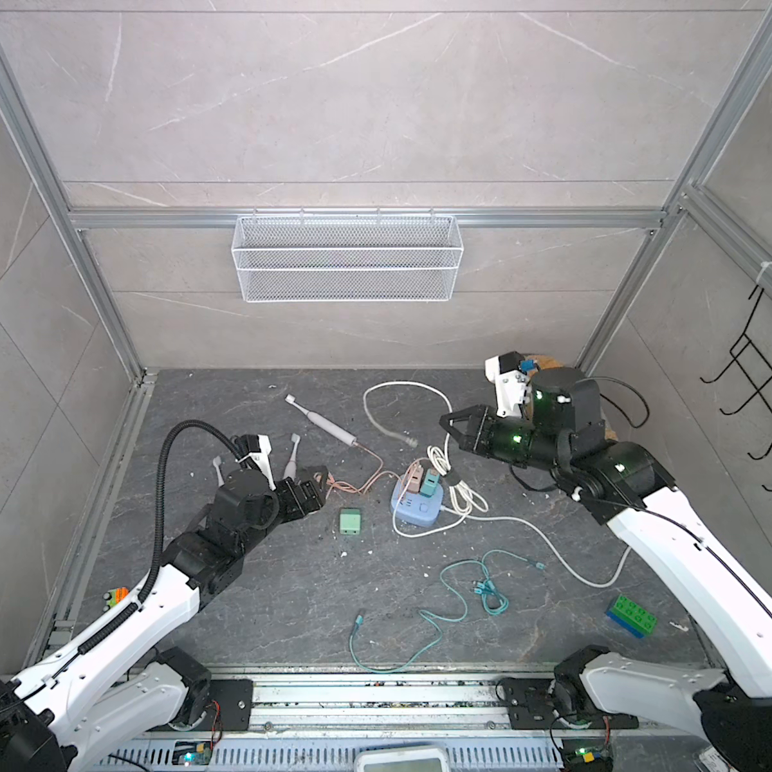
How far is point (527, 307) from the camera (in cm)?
112.3
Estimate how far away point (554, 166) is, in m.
0.875
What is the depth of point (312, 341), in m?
1.198
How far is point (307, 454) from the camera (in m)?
1.064
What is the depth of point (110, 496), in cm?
102.4
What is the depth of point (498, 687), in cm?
76.4
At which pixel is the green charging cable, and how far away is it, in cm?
(520, 556), 91.3 cm
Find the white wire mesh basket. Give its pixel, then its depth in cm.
(377, 265), 90.0 cm
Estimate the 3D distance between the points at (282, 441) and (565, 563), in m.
0.636
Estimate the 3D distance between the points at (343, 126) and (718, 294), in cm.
74.2
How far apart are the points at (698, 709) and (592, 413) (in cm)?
31.0
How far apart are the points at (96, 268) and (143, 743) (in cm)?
90.1
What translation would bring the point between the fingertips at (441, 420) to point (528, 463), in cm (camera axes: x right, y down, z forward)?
8.2, 5.1, -12.5
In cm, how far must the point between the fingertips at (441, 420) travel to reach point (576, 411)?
23.0
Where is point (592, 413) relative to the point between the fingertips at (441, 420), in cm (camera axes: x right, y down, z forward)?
12.3, -1.2, -19.5
